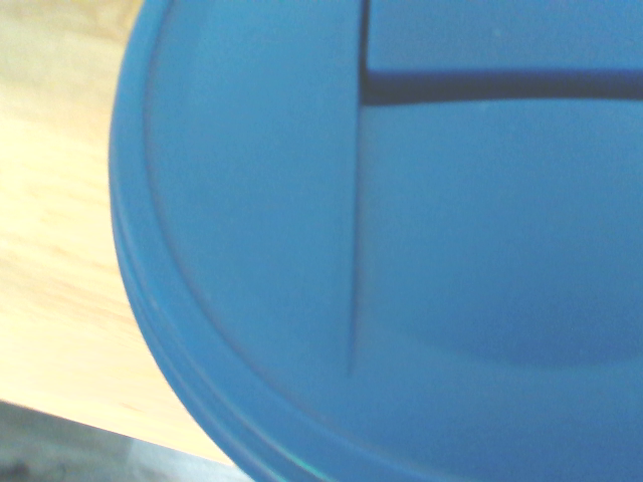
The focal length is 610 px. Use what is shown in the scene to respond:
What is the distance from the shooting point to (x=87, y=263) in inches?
14.88

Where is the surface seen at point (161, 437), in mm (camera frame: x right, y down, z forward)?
(-94, 117, 357)

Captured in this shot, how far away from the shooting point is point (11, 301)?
372 mm

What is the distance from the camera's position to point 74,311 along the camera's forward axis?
0.371 m

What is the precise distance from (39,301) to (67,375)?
4.8 cm

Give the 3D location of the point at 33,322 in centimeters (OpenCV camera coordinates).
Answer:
(-17.3, 5.3, 36.9)

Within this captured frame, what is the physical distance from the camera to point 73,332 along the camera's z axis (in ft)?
1.207

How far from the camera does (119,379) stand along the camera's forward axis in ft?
1.189

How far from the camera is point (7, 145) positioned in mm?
401

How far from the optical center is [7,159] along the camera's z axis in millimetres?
398

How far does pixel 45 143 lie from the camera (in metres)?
0.402

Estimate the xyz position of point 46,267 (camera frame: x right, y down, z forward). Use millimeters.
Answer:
(-169, 20, 377)

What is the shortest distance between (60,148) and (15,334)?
122 millimetres

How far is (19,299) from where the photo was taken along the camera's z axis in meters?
0.372
